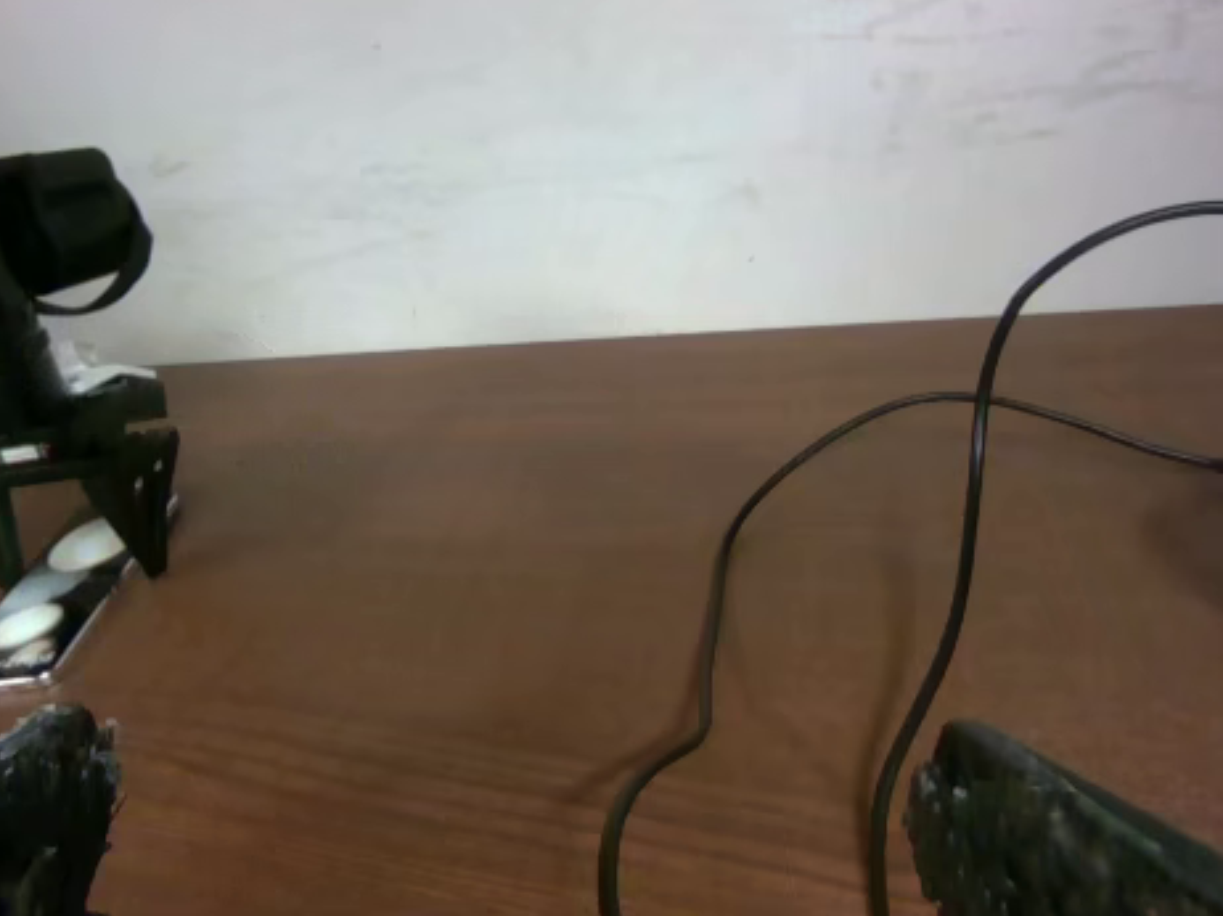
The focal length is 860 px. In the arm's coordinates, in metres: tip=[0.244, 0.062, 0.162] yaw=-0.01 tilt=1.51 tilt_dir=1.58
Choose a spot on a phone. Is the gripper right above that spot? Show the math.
Phone: at (14, 652)
Spot straight below the gripper: below the image
Error right in the image ≈ -0.304 m
Error up in the image ≈ 0.263 m
Image right, in the arm's axes = (cos(yaw), sin(yaw)) = (cos(-0.01), sin(-0.01)) = (1.000, -0.010)
Image up, in the arm's axes = (-sin(yaw), cos(yaw)) = (0.010, 1.000)
Move = error right × image right + error up × image up = -0.304 × (1.000, -0.010) + 0.263 × (0.010, 1.000) = (-0.301, 0.266) m
Goal = tip + move = (0.244, 0.062) + (-0.301, 0.266) = (-0.057, 0.328) m
Length of the move = √((-0.301)² + 0.266²) = 0.402 m
Lined up (within 0.02 m)? 0.402 ≥ 0.02, so no
